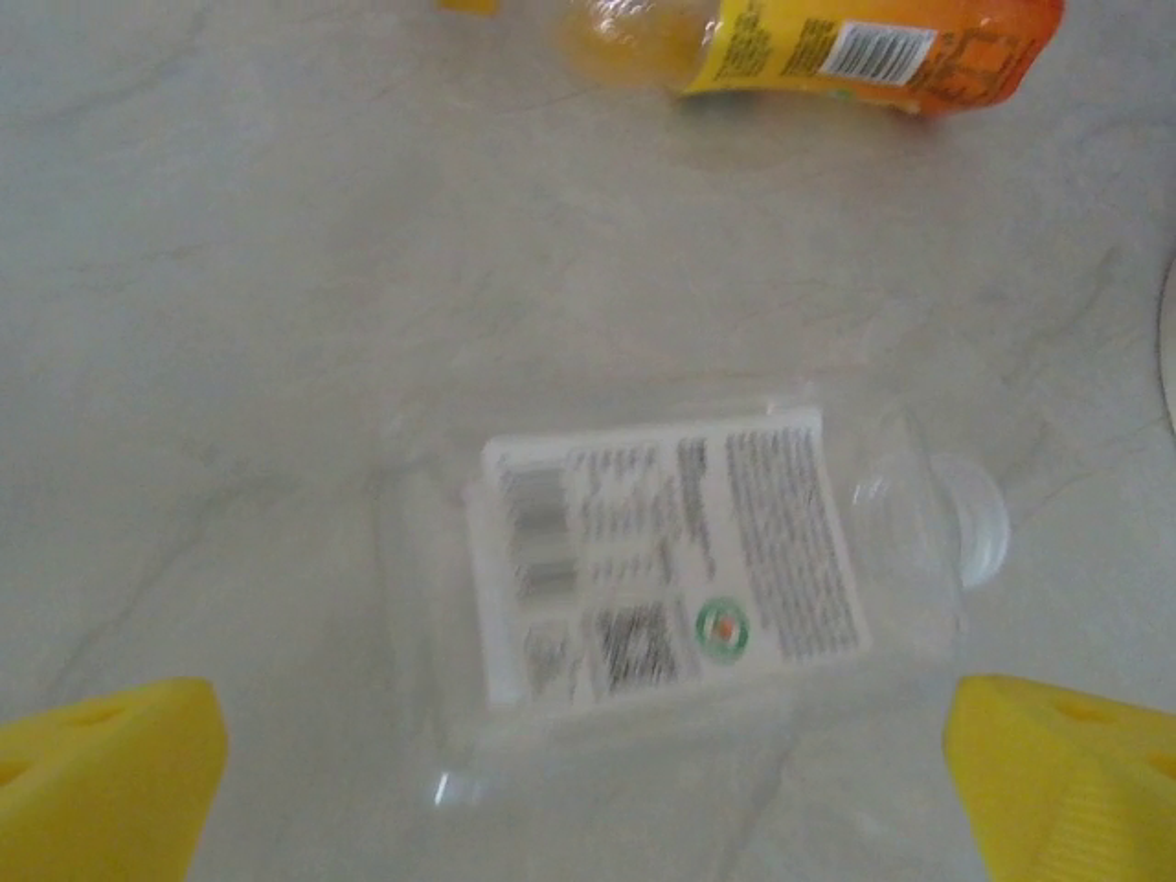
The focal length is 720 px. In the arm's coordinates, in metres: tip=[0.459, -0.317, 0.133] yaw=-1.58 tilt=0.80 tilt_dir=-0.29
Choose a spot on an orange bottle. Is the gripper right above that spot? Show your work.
Orange bottle: pixel (864, 48)
Going straight down, the gripper lands at: (506, 702)
Gap right in the picture: about 0.111 m
Gap up in the picture: about 0.195 m
Picture right, in the arm's axes = (cos(yaw), sin(yaw)) = (cos(-1.58), sin(-1.58)) = (-0.009, -1.000)
Picture up, in the arm's axes = (-sin(yaw), cos(yaw)) = (1.000, -0.009)
Move = gap right * picture right + gap up * picture up = 0.111 * (-0.009, -1.000) + 0.195 * (1.000, -0.009) = (0.194, -0.113) m
New position = tip + move = (0.459, -0.317) + (0.194, -0.113) = (0.653, -0.430) m
Length of the move = sqrt(0.194^2 + (-0.113)^2) = 0.225 m
Lined up (within 0.02 m)? 0.225 >= 0.02, so no
